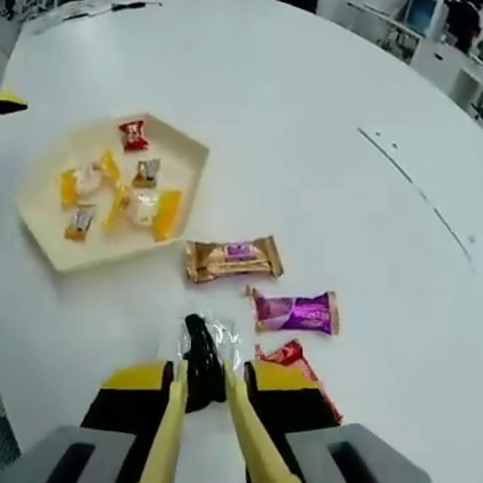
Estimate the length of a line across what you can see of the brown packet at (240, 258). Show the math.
Real span ≈ 8.6 cm
Opposite edges: (185, 262), (279, 256)
Span in the image = √((279 - 185)² + (262 - 256)²) = 94 px
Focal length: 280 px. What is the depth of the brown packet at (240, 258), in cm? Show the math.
Depth = focal length × real span / span in the image = 280 × 8.6 / 94 = 25.6 cm
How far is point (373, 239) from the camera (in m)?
0.282
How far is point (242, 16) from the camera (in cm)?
72.4
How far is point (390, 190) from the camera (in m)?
0.325
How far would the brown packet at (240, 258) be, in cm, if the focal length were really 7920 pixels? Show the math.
Depth = focal length × real span / span in the image = 7920 × 8.6 / 94 = 724.6 cm
